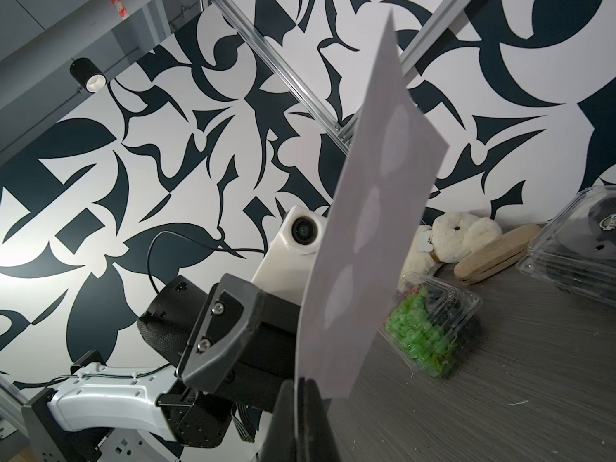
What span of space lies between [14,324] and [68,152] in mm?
395

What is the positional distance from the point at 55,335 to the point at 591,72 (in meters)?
1.099

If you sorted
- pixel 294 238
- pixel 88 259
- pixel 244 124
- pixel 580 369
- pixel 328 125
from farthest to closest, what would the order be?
pixel 328 125 > pixel 244 124 > pixel 88 259 > pixel 580 369 > pixel 294 238

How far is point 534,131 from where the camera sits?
1.596ft

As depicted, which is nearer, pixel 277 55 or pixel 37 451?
pixel 37 451

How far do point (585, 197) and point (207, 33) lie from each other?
920 mm

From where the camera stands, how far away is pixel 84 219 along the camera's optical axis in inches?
26.32

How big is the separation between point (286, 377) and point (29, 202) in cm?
81.4

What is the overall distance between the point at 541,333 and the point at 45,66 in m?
2.573

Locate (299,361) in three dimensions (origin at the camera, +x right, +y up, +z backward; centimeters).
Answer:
(-0.3, -3.6, -8.2)

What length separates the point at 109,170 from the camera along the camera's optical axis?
69.1 cm

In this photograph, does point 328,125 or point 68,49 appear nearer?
point 328,125

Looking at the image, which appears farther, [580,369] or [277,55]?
[277,55]

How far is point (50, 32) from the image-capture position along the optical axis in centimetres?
165.3

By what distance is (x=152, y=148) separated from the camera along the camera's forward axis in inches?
28.38

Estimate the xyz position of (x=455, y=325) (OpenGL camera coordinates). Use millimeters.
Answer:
(239, -143, -453)

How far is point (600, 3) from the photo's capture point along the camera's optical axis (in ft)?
1.120

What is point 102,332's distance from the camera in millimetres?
659

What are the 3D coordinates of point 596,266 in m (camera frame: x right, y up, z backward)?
(0.323, -0.037, -0.316)

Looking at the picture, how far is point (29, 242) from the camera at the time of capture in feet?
2.089

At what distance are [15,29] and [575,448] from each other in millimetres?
3391

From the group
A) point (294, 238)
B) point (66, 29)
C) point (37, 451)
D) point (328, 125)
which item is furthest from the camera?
point (66, 29)

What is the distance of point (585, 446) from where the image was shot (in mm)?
284
